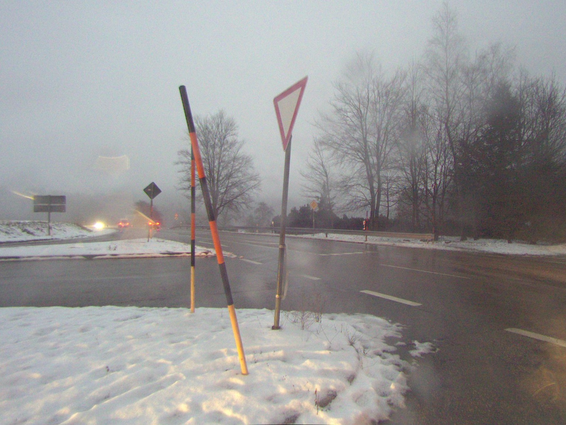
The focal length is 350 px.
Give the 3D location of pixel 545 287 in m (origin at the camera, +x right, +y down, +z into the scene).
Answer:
(5.87, 1.60, 7.60)

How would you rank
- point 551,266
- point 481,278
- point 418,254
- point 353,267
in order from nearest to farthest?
point 481,278, point 353,267, point 551,266, point 418,254

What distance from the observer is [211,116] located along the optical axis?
250 cm

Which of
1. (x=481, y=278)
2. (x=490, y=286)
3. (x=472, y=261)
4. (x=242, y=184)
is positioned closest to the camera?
(x=490, y=286)

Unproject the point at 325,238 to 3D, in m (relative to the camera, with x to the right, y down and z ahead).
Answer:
(3.13, 1.84, 25.61)

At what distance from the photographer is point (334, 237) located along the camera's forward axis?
24.5 metres

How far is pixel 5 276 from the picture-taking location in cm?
755

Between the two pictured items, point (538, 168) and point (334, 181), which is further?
point (334, 181)

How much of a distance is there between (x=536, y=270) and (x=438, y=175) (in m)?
14.7

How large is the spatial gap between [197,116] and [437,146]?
2180 centimetres

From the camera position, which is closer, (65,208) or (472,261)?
(472,261)

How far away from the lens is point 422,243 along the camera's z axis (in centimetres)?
1938

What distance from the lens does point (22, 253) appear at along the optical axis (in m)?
10.3

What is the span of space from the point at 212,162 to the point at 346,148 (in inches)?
881

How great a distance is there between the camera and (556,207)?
23.5 m

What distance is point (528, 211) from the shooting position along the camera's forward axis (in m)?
22.4

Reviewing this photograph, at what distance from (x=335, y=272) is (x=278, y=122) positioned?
18.7 ft

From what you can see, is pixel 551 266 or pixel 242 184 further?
pixel 242 184

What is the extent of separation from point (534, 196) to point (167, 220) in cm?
5498

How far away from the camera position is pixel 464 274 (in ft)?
30.2

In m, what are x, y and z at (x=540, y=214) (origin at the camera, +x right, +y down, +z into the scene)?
(17.42, 0.10, 23.06)

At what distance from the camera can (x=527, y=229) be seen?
2347 centimetres

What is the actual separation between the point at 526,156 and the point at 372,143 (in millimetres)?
13598
